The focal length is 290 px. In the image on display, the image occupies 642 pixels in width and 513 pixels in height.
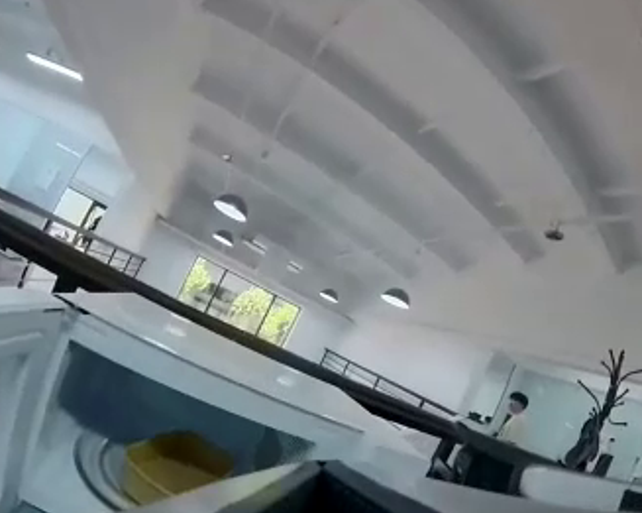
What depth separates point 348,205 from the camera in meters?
5.365

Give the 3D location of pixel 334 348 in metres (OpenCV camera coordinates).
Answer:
(0.306, 1.993, 6.214)

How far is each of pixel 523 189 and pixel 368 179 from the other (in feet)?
7.224

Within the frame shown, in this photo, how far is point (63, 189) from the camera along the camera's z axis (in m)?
3.839

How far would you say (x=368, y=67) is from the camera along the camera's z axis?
10.142 feet

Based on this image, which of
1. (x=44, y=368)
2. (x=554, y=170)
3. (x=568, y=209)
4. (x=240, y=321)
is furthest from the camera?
(x=240, y=321)

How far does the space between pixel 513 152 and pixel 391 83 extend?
1.523 m

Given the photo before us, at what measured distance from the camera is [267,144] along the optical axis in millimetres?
4714

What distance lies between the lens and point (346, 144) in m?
4.198

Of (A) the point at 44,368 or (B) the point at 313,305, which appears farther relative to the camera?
(B) the point at 313,305

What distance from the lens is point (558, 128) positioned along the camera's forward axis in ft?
7.754

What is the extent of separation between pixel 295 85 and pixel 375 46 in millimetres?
1168

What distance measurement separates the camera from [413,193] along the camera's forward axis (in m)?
4.477

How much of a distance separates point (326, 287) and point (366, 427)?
6.228 m

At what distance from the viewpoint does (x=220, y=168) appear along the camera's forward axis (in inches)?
220.21

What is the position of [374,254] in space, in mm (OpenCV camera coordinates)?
(1105, -56, 6211)

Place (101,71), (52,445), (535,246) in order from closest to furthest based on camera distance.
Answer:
(52,445), (101,71), (535,246)

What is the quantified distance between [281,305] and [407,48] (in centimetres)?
499.7

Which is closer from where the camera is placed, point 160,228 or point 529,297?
point 529,297

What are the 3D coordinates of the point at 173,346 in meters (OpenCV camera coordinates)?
(-0.144, 0.084, 0.261)

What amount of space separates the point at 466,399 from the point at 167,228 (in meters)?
6.655

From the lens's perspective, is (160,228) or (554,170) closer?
(554,170)

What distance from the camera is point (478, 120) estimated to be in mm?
2954
